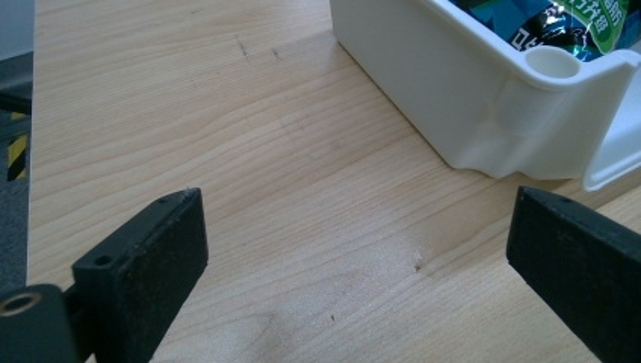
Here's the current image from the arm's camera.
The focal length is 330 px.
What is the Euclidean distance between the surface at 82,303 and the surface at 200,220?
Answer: Approx. 35 millimeters.
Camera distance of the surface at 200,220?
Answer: Approx. 92 millimeters.
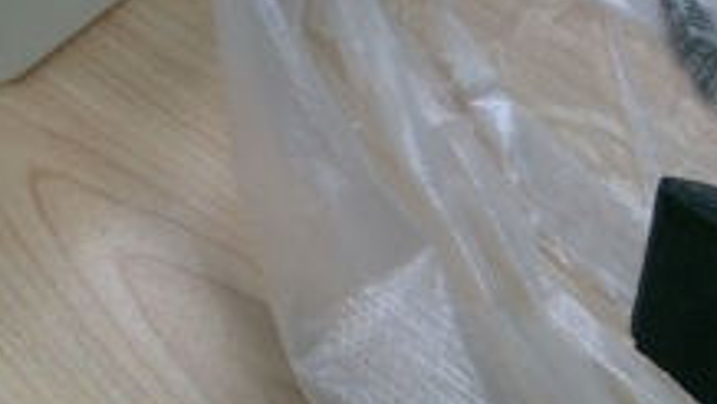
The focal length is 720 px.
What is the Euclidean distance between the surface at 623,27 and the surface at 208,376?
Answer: Approx. 140 millimeters.
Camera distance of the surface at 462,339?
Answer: Approx. 104 millimeters.
